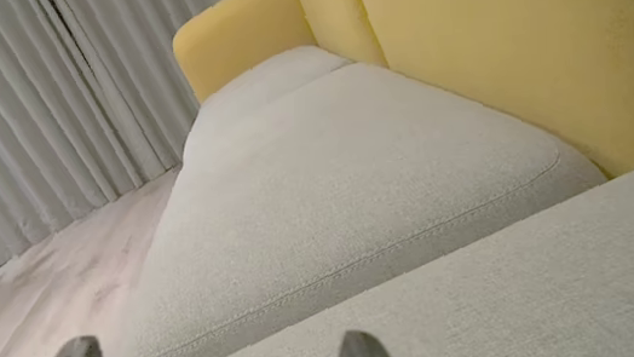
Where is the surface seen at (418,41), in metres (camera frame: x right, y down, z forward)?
(0.176, -0.240, 1.209)

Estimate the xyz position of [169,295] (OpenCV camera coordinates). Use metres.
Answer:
(-0.173, 0.136, 0.686)

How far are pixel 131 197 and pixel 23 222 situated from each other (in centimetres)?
82.0

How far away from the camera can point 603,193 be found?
478 millimetres

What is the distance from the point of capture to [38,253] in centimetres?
326.6

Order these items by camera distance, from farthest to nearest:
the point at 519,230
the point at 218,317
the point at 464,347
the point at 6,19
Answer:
the point at 6,19, the point at 218,317, the point at 519,230, the point at 464,347

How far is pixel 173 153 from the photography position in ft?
11.998

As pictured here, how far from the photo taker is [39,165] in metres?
3.577

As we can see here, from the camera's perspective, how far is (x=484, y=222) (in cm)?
61.5

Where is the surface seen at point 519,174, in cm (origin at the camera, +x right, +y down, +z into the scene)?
(19.4, 0.0, 63.6)

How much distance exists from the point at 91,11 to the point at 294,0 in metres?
1.396

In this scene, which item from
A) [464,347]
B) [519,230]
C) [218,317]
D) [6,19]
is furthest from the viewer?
[6,19]

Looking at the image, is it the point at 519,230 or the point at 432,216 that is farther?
the point at 432,216

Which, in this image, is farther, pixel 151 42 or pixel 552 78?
pixel 151 42

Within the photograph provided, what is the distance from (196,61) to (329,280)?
7.672ft

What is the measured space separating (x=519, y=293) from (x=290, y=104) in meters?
1.049

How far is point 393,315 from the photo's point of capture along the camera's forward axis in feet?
1.330

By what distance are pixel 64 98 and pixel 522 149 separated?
3.355 m

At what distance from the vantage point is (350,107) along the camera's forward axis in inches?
42.46

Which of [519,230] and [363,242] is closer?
[519,230]

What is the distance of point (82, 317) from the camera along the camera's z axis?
1900 millimetres

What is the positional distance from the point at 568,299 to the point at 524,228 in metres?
0.124

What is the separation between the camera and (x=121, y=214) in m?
3.146
